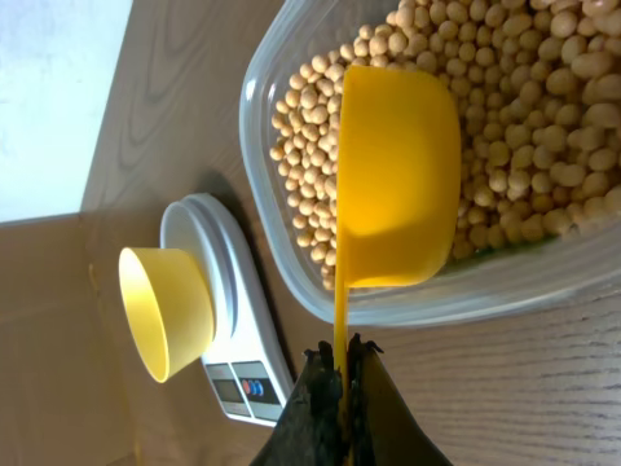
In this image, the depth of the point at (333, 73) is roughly 16.4 cm.
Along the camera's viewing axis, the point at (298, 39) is 15.6 cm out.
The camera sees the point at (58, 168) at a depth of 83.8 cm.
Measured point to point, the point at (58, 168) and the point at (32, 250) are 30.3 cm apart.
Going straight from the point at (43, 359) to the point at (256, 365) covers 85.9 cm.
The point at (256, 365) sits 35.0 cm from the camera.
